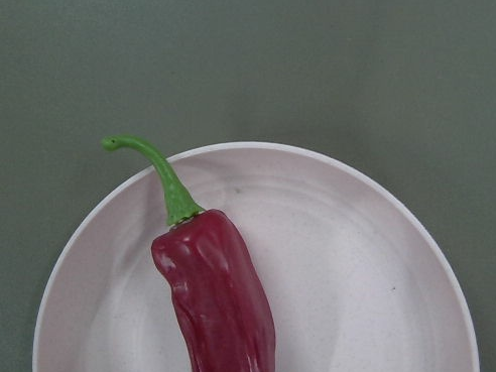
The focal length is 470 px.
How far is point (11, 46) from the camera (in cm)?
26.6
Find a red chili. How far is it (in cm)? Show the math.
Pixel: (224, 316)
Opposite edges: (164, 277), (246, 248)
Apparent span = √((246 - 164)² + (277 - 248)²) = 87 px
Actual span ≈ 4.0 cm
Distance from the camera = focal length · actual span / apparent span = 470 · 4.0 / 87 = 21.6 cm
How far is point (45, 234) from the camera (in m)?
0.255
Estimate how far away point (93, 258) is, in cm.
22.9
